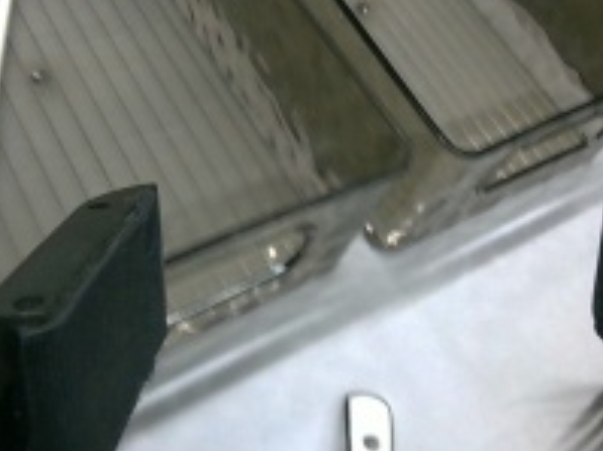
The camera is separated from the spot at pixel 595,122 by 28.1 cm.
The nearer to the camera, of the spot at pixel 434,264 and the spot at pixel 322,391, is the spot at pixel 322,391.
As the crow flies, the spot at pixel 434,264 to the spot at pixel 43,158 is 16.5 cm.
